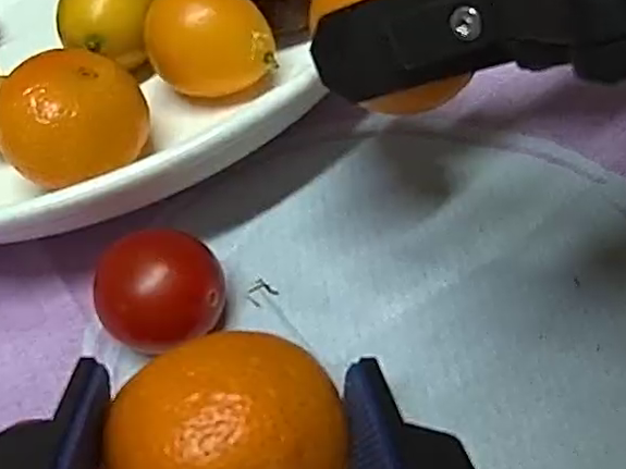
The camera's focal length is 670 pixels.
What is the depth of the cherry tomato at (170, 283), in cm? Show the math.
Actual span ~ 3.1 cm
Edge pixels: (95, 313), (219, 264)
Span in pixels = sqrt((219 - 95)**2 + (313 - 264)**2) = 133 px
Distance = focal length * actual span / span in pixels = 670 * 3.1 / 133 = 15.6 cm
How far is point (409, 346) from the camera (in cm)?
14.7
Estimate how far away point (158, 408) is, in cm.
10.5
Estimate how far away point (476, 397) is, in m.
0.134
